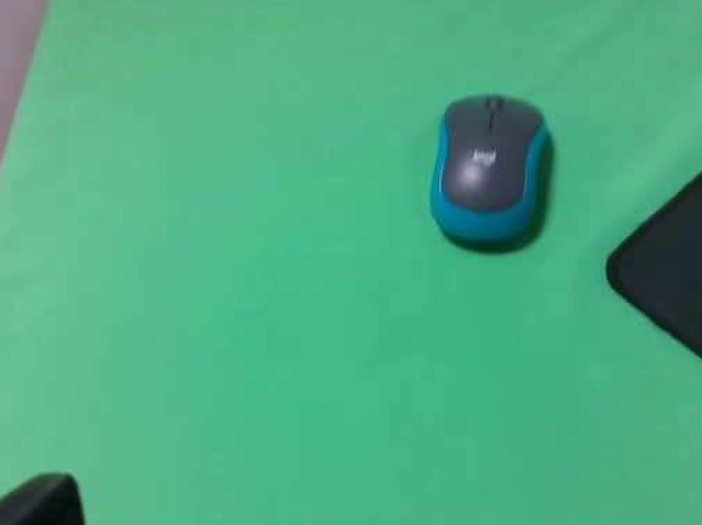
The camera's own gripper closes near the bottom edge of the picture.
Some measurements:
### Does the end effector need a leftward or rightward shift to align with the mouse?
right

### How far must you still advance to be level with the mouse? Report lengths in centimetres.
33.7 centimetres

